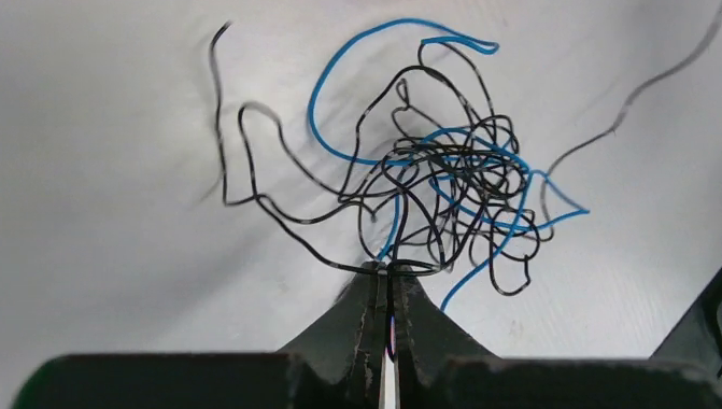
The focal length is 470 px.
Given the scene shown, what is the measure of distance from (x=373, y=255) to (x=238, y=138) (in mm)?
78

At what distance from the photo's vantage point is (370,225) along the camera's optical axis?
0.689 feet

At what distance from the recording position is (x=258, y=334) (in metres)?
0.195

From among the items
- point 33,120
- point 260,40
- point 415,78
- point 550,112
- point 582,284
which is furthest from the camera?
point 582,284

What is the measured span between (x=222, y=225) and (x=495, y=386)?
167 mm

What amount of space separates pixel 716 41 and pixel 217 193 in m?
0.342

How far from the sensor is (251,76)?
182 millimetres

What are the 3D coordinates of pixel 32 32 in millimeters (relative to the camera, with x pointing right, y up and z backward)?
(-103, 54, -153)

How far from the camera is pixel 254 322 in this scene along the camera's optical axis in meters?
0.194

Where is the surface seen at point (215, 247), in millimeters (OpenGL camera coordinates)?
(-56, -17, -184)

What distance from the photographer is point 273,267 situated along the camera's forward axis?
0.637 feet

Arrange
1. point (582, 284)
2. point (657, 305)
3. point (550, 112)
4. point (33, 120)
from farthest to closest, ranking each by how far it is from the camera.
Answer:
point (657, 305) > point (582, 284) > point (550, 112) > point (33, 120)

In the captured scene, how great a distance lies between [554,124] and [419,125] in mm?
87

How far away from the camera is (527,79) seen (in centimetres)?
23.7

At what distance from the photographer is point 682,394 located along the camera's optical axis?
0.028 metres

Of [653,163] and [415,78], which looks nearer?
[415,78]

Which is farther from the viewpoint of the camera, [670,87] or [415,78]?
[670,87]

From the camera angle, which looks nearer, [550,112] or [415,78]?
[415,78]

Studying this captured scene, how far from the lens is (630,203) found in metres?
0.285

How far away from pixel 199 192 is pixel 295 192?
0.037m

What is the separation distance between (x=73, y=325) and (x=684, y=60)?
1.200ft

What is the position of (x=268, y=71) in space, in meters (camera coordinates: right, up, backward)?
(-0.036, 0.051, -0.184)

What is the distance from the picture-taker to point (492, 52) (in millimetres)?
226
